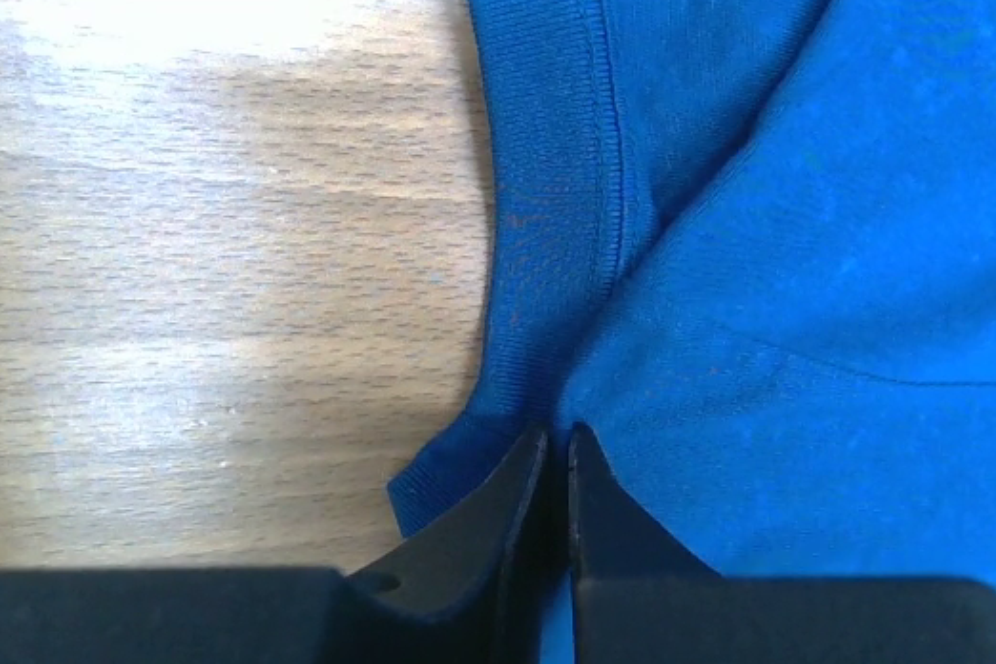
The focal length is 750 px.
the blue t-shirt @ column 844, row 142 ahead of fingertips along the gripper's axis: 44 millimetres
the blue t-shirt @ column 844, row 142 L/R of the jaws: right
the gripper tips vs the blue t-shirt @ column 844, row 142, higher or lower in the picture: lower
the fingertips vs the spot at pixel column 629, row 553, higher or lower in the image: higher
